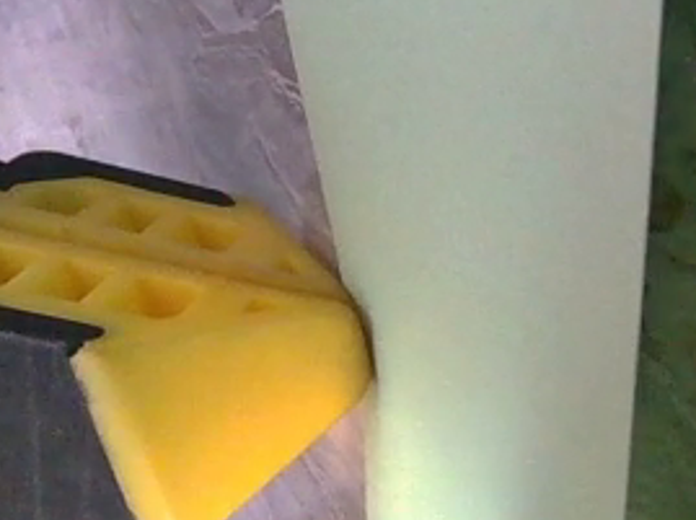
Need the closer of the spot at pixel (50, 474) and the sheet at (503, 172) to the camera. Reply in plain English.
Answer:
The sheet at (503, 172) is closer to the camera.
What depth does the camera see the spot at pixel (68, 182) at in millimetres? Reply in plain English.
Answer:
The camera is 173 millimetres from the spot at pixel (68, 182).
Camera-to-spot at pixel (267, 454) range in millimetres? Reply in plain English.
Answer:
Somewhere near 144 millimetres.
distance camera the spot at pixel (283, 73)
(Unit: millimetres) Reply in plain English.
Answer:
The camera is 162 millimetres from the spot at pixel (283, 73).
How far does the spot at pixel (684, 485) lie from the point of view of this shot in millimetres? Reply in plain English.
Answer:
About 91 millimetres from the camera.
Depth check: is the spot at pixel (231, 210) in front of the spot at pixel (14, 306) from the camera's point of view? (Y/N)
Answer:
N
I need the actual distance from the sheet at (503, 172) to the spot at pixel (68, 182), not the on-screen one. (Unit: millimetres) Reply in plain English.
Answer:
Close to 102 millimetres.
